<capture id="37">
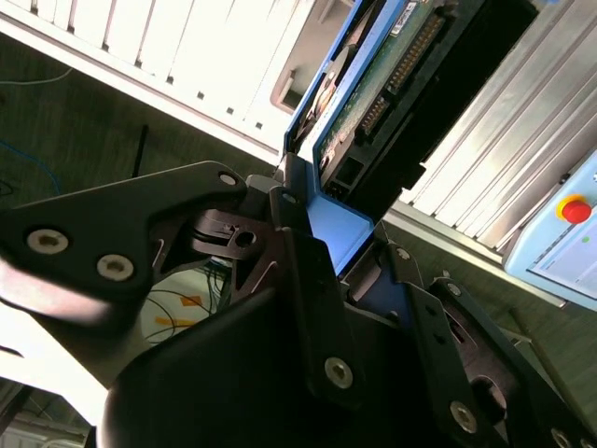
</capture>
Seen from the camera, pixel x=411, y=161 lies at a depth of 4.9 inches.
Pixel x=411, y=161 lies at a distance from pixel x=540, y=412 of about 3.1 inches.
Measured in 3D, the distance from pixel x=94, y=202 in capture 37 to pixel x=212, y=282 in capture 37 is 56.4 inches.
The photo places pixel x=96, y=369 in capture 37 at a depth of 2.5 inches.
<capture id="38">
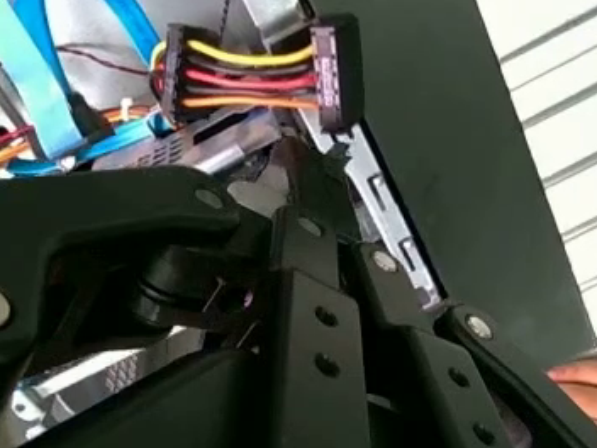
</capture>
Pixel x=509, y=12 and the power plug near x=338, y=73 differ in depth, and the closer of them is the power plug near x=338, y=73.
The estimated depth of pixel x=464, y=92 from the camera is 6.7 inches.
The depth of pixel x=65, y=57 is 12.5 inches.
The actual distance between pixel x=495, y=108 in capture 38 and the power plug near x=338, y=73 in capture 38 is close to 1.9 inches.
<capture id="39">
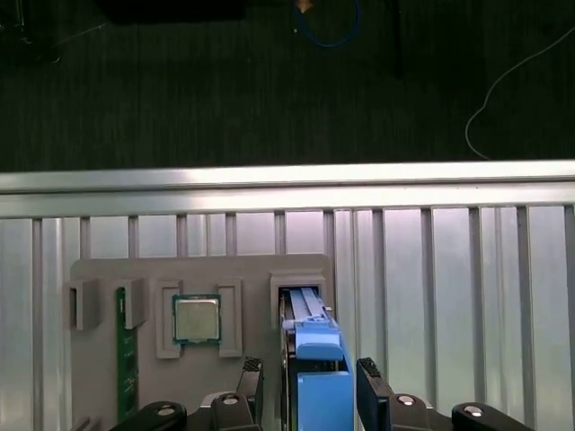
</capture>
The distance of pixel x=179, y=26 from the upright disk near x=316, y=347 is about 48.5 inches.
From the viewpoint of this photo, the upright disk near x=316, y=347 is 4.9 inches away.
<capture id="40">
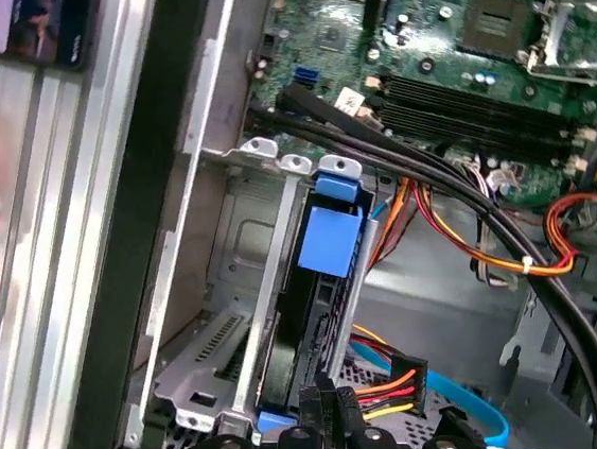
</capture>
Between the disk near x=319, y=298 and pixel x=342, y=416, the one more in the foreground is pixel x=342, y=416.
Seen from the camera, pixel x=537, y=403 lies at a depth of 11.0 inches.
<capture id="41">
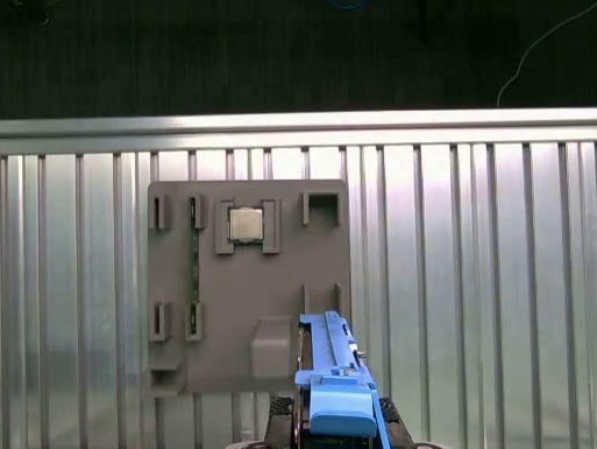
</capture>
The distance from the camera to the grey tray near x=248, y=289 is 18.5 inches.
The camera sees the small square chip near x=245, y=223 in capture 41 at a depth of 18.2 inches.
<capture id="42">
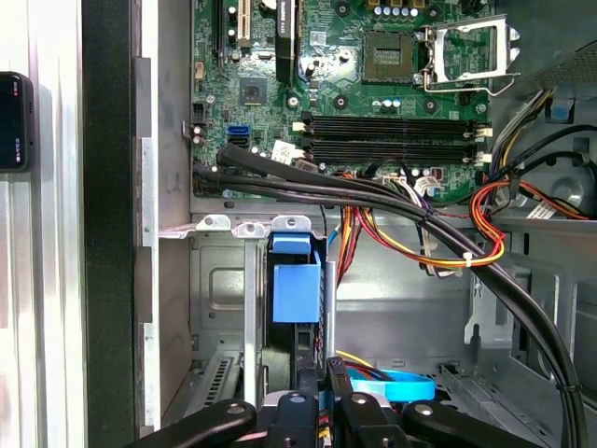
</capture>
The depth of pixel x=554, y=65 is 9.8 inches.
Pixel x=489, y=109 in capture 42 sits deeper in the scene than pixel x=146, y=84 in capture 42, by 6.8 inches.
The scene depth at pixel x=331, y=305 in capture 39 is 11.0 inches.
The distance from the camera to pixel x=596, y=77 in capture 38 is 14.3 inches.
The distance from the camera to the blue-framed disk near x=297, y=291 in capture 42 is 6.5 inches.
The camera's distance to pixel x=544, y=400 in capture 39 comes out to 11.2 inches.
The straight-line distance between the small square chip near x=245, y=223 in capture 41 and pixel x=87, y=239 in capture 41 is 6.7 inches.
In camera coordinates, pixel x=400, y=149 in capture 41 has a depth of 19.2 inches.
